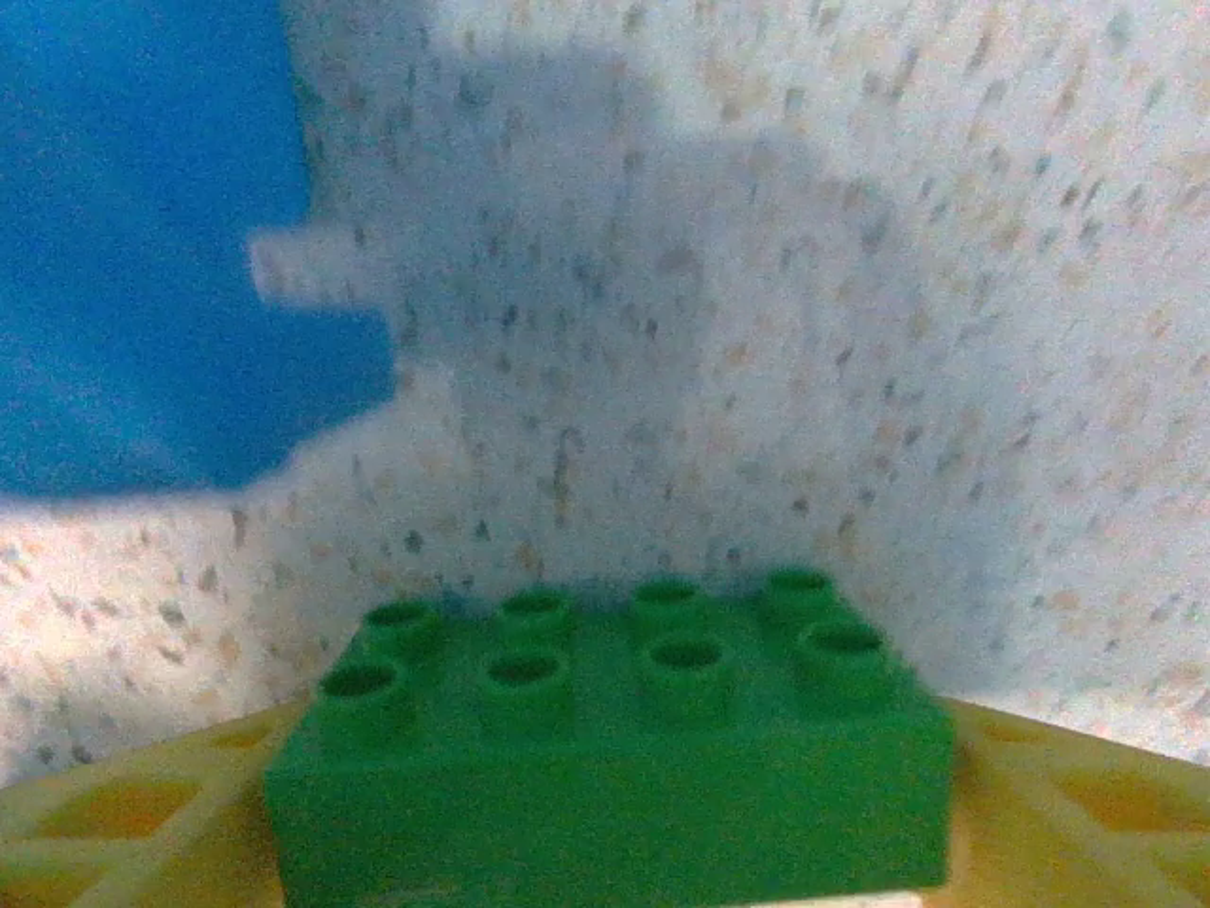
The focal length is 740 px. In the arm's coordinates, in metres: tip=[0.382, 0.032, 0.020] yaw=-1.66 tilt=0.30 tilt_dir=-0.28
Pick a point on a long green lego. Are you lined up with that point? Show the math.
Long green lego: pixel (677, 748)
Where the gripper would land: (618, 736)
Gap right in the image ~ 0.004 m
Gap up in the image ~ 0.012 m
Image right, in the arm's axes = (cos(yaw), sin(yaw)) = (cos(-1.66), sin(-1.66)) = (-0.089, -0.996)
Image up, in the arm's axes = (-sin(yaw), cos(yaw)) = (0.996, -0.089)
Move = gap right * image right + gap up * image up = 0.004 * (-0.089, -0.996) + 0.012 * (0.996, -0.089) = (0.012, -0.005) m
New position = tip + move = (0.382, 0.032) + (0.012, -0.005) = (0.394, 0.027) m
Distance to move = sqrt(0.012**2 + (-0.005)**2) = 0.013 m
Lined up (within 0.02 m)? 0.013 < 0.02, so yes
